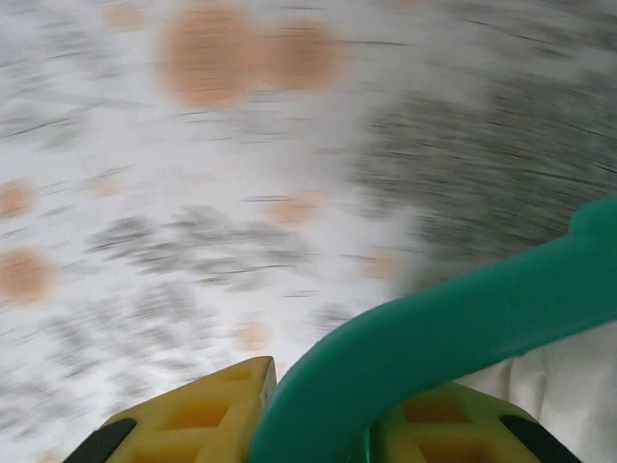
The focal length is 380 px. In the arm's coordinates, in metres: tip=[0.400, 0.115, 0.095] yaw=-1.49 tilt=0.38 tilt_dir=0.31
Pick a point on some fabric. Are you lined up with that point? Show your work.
Fabric: pixel (194, 229)
Spot straight below the gripper: (329, 297)
Error right in the picture ≈ -0.063 m
Error up in the picture ≈ 0.031 m
Picture right, in the arm's axes = (cos(yaw), sin(yaw)) = (cos(-1.49), sin(-1.49)) = (0.081, -0.997)
Picture up, in the arm's axes = (-sin(yaw), cos(yaw)) = (0.997, 0.081)
Move = error right × picture right + error up × picture up = -0.063 × (0.081, -0.997) + 0.031 × (0.997, 0.081) = (0.026, 0.065) m
New position = tip + move = (0.400, 0.115) + (0.026, 0.065) = (0.426, 0.180) m
Length of the move = √(0.026² + 0.065²) = 0.070 m
Lined up (within 0.02 m)? 0.070 ≥ 0.02, so no
